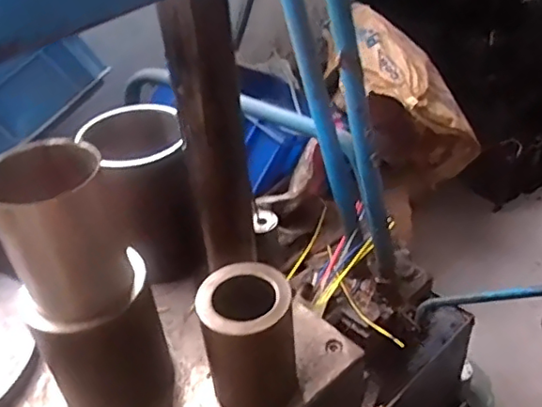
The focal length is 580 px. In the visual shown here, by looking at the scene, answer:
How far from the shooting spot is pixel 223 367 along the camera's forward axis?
1.828ft

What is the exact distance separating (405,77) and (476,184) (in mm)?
504

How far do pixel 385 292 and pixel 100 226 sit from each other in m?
0.457

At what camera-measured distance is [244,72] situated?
1254 mm

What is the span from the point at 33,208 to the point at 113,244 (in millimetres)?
102

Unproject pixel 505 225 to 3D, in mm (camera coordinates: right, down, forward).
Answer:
(608, 56, 1453)

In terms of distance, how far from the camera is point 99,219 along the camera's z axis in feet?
1.625

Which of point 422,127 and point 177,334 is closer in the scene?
point 177,334

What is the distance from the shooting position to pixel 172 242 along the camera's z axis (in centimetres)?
74.0

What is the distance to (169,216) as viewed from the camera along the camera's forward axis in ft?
2.381

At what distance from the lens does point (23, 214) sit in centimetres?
44.9

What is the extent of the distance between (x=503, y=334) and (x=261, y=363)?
2.573 ft

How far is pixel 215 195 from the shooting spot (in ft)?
2.075

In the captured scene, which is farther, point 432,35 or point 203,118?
point 432,35

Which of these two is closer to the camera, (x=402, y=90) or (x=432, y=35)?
(x=402, y=90)

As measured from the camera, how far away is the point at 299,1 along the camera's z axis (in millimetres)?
648

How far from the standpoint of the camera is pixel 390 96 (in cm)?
113.0

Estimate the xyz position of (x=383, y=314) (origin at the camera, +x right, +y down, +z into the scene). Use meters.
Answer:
(0.157, 0.155, 0.792)

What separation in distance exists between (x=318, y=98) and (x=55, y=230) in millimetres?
367

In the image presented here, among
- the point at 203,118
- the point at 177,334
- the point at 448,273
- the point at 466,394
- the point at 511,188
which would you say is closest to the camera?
the point at 203,118

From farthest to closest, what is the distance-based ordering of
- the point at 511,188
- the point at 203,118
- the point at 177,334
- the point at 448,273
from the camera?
the point at 511,188
the point at 448,273
the point at 177,334
the point at 203,118

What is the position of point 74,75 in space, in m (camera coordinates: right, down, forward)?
(-0.258, -0.168, 0.783)

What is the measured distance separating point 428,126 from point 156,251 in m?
0.650
